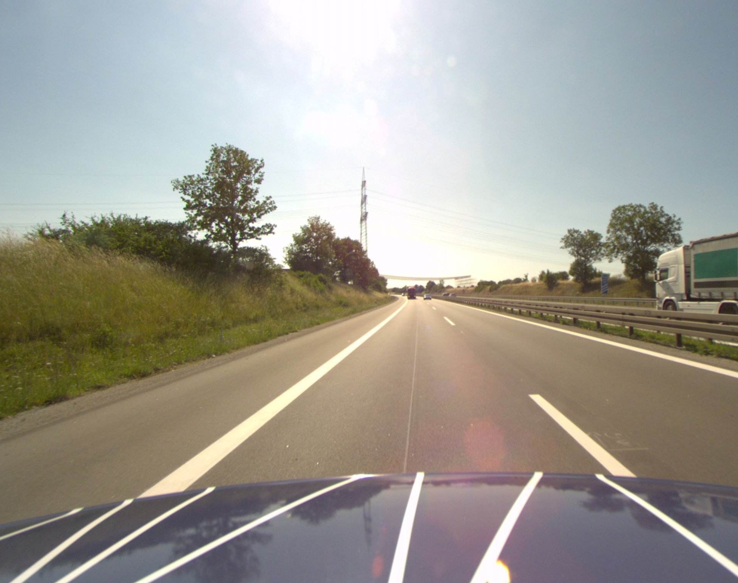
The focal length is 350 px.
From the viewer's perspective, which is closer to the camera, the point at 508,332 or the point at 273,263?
the point at 508,332

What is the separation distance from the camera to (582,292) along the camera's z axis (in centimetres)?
4541

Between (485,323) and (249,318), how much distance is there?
11792 mm

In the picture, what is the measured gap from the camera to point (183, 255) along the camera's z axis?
21.0 metres

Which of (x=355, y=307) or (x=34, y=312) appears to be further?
(x=355, y=307)

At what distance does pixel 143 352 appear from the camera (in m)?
11.0

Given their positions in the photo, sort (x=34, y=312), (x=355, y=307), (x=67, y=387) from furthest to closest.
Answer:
(x=355, y=307), (x=34, y=312), (x=67, y=387)

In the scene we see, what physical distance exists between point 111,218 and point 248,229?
8.49 m

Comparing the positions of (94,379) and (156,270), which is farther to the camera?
(156,270)

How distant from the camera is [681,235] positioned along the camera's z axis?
32310mm

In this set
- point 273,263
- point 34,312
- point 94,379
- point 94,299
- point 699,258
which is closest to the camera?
point 94,379

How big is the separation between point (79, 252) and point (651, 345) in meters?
20.5

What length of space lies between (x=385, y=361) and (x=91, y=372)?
689 centimetres

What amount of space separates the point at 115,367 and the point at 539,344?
11.3 meters

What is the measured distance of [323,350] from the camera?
37.0 ft

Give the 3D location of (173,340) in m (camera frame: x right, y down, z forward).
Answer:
(-6.40, 1.68, 12.87)

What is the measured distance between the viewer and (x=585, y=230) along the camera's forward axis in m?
48.3

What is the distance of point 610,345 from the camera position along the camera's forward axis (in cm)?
890

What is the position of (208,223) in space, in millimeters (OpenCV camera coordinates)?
(-10351, -4514, 25295)

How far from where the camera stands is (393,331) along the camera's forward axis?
619 inches

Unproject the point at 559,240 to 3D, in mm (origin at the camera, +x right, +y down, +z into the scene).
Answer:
(29344, -7776, 49538)

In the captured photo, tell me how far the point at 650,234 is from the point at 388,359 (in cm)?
3916

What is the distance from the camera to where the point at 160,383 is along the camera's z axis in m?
8.23
